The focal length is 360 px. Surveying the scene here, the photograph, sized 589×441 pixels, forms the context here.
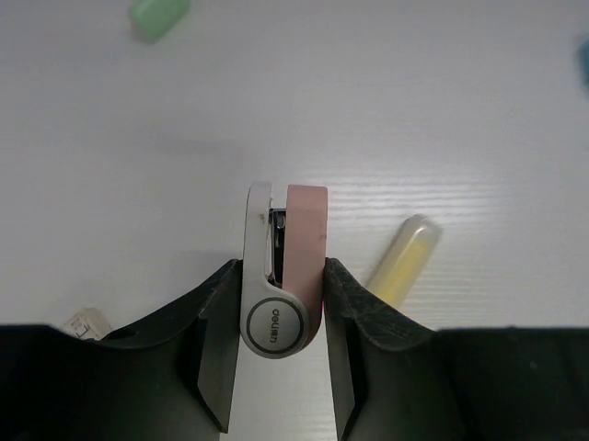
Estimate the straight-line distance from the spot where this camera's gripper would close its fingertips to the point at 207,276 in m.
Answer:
0.09

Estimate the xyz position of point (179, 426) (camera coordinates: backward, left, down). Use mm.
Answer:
(-74, 24, 42)

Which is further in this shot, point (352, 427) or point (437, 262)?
point (437, 262)

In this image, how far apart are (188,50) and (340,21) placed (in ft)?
0.36

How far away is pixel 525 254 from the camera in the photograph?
238 mm

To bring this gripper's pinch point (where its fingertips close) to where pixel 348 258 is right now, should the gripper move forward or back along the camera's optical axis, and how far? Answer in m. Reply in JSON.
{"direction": "forward", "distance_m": 0.082}

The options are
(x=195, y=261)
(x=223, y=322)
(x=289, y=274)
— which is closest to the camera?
(x=223, y=322)

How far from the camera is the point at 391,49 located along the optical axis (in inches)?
9.97

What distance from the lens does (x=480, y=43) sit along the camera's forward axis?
10.13 inches

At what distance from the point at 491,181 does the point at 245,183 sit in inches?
6.56

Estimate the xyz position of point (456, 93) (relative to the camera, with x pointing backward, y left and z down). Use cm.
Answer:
(-25.1, -11.2, -9.3)

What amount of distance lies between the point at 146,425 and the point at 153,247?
0.18m

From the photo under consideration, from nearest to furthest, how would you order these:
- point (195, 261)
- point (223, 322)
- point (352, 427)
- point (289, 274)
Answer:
1. point (352, 427)
2. point (223, 322)
3. point (289, 274)
4. point (195, 261)

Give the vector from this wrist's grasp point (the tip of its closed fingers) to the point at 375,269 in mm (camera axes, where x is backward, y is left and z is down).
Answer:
(-82, -56, 12)

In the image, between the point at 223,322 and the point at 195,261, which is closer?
the point at 223,322

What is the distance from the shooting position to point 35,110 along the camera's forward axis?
0.767 feet

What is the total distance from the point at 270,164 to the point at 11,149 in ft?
0.55

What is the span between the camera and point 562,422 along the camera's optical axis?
29 millimetres

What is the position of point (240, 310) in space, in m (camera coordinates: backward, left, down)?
(-0.130, 0.020, 0.031)

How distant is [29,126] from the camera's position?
0.762 ft

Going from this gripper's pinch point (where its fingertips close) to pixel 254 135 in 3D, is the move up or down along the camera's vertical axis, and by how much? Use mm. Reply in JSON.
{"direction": "up", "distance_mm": 76}

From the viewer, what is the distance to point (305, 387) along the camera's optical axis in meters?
0.22

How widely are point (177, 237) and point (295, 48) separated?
153mm

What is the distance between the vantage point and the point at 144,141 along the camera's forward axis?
0.23 m

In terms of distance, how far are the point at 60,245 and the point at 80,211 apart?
0.02 metres

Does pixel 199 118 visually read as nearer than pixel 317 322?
No

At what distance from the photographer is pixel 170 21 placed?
244mm
